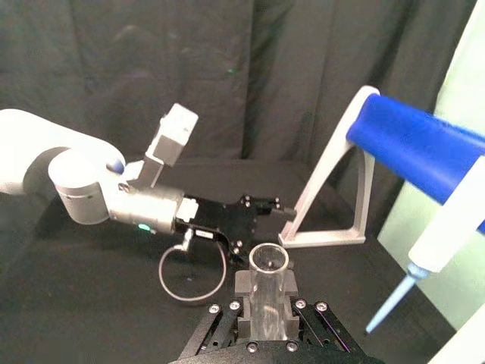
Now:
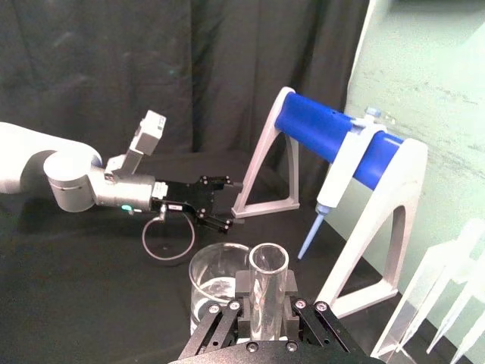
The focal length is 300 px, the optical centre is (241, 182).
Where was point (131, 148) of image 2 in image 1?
[148, 154]
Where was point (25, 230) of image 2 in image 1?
[40, 234]
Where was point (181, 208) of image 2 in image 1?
[212, 236]
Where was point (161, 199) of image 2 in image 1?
[187, 221]
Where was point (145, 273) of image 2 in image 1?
[159, 311]
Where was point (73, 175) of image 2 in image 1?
[80, 182]
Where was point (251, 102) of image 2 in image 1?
[314, 106]
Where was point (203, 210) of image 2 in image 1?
[239, 243]
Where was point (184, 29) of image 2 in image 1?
[244, 16]
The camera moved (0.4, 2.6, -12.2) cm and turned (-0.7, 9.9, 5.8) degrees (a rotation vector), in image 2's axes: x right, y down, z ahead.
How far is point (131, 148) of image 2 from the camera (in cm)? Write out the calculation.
In image 1: (148, 154)
Lens distortion: small
Corrected for the turn = (148, 154) rotated by (0.7, -9.9, -5.8) degrees = (84, 161)
Parallax in x = 84 - 131 = -47 px
Pixels from centre = 84 - 241 = -157 px
Depth = (focal length * move right - pixels from centre * move ahead) / parallax = (300 * 0.4 - (-157) * (-12.2)) / (-47) = (120 - 1915.4) / (-47) = -1795.4 / (-47) = 38.2 cm
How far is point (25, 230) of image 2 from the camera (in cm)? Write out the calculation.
In image 1: (40, 234)
Lens distortion: small
Corrected for the turn = (40, 234) rotated by (0.7, -9.9, -5.8) degrees = (-38, 263)
Parallax in x = -38 - 25 = -63 px
Pixels from centre = -38 - 241 = -279 px
Depth = (focal length * move right - pixels from centre * move ahead) / parallax = (300 * 0.4 - (-279) * (-12.2)) / (-63) = (120 - 3403.8) / (-63) = -3283.8 / (-63) = 52.1 cm
